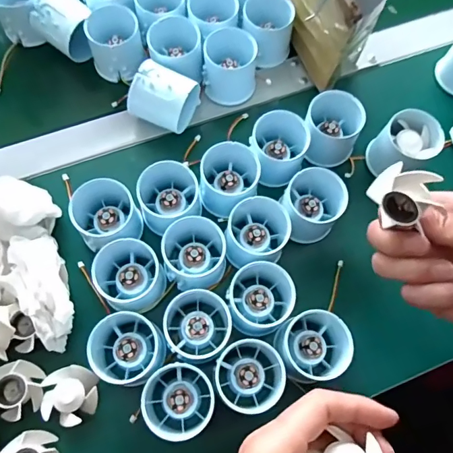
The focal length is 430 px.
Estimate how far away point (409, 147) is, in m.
0.39
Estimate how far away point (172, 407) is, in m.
0.31
